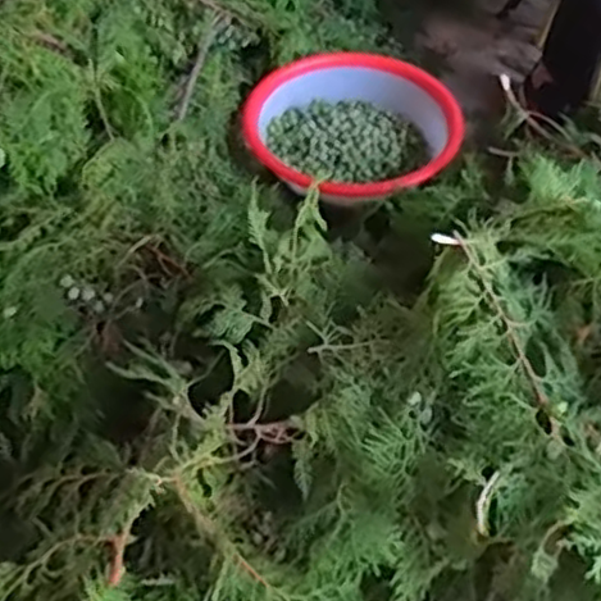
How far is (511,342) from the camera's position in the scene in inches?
28.12

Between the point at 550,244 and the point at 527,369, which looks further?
the point at 550,244

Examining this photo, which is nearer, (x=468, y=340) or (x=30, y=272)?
(x=468, y=340)

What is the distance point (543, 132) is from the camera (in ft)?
3.818

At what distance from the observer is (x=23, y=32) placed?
1073 millimetres

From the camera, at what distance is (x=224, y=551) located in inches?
30.87

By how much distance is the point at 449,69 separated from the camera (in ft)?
5.690

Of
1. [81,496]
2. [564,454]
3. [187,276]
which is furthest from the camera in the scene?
[187,276]

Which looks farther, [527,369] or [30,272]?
[30,272]

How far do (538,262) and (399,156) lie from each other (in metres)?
0.671

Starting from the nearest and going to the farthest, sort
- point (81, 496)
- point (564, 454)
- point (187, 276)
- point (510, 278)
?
point (564, 454), point (510, 278), point (81, 496), point (187, 276)

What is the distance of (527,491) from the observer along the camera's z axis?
0.694m

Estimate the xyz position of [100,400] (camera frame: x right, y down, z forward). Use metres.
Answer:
(-0.213, 0.103, 0.951)

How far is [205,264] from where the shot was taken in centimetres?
105.6

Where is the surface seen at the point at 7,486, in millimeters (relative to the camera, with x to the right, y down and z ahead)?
(-304, 189, 950)

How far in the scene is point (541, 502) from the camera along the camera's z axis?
0.693 m

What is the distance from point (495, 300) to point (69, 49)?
28.28 inches

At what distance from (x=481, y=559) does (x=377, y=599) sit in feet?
0.359

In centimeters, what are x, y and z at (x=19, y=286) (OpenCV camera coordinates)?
(-33.2, -2.2, 104.1)

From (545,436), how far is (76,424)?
51.8 centimetres

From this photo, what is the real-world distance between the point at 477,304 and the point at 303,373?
193 millimetres

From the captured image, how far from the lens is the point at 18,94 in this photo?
3.475 feet

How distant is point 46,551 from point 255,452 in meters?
0.210
